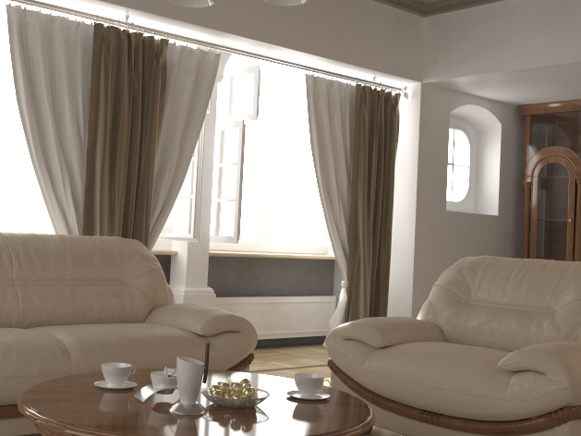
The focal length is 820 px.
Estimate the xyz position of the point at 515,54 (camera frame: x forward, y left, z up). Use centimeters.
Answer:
(631, -171, 124)

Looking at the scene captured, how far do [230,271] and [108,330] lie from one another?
3.03 metres

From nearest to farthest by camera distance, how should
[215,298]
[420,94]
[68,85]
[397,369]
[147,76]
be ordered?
1. [397,369]
2. [68,85]
3. [147,76]
4. [215,298]
5. [420,94]

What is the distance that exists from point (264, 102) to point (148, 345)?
378 cm

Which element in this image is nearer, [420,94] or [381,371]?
[381,371]

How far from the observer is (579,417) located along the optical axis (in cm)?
321

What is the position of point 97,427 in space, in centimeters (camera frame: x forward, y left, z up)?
(224, 53, -58)

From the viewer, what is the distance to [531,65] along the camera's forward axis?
244 inches

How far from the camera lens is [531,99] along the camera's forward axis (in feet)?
24.7

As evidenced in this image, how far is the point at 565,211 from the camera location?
752cm

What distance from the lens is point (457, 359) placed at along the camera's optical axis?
3.59 meters

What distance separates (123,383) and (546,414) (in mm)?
1633

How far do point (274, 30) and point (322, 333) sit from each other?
111 inches

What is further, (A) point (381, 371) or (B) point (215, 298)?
(B) point (215, 298)

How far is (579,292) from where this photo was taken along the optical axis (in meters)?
3.80

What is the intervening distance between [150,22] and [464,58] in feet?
8.77

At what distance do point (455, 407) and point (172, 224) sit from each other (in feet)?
10.9

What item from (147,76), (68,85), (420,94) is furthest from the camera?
(420,94)

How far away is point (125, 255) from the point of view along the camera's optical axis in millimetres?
4347

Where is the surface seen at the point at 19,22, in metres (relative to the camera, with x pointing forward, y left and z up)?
(4.65, 1.57, 1.13)

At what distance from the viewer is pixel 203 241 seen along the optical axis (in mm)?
6061

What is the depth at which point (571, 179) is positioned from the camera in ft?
24.6

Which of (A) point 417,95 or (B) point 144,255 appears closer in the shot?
(B) point 144,255
